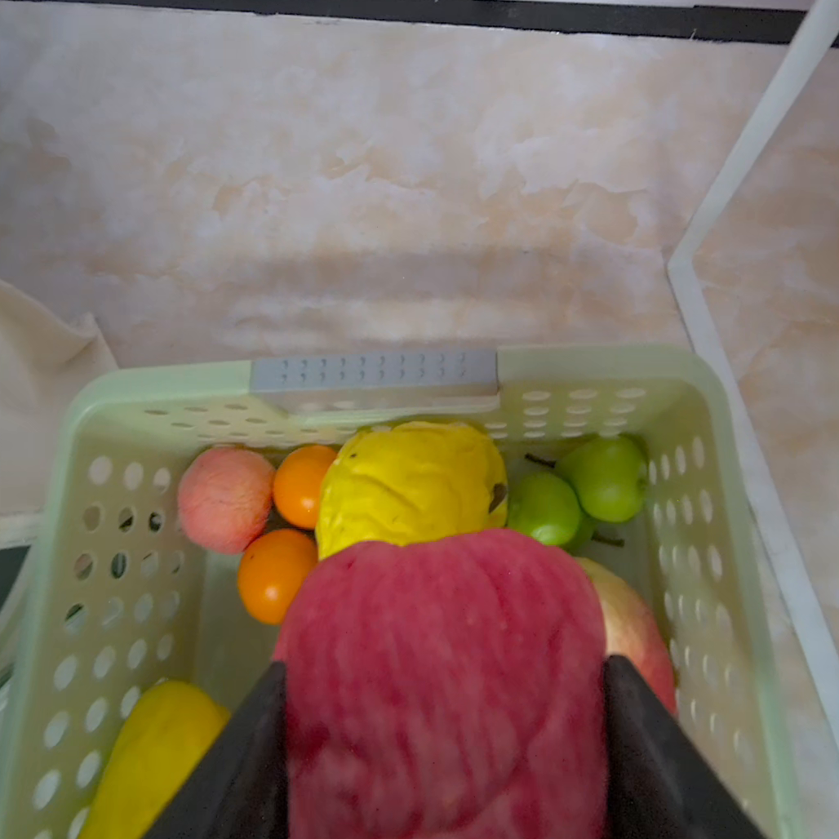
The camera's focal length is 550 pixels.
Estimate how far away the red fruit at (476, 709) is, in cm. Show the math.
Real size ≈ 4.7 cm
Opposite edges: (286, 713), (602, 708)
Size in the image = √((602 − 286)² + (713 − 708)²) = 316 px
Distance = focal length × real size / size in the image = 550 × 4.7 / 316 = 8.2 cm
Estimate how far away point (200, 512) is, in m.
0.213
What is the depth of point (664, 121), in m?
0.278
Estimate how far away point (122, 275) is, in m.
0.294
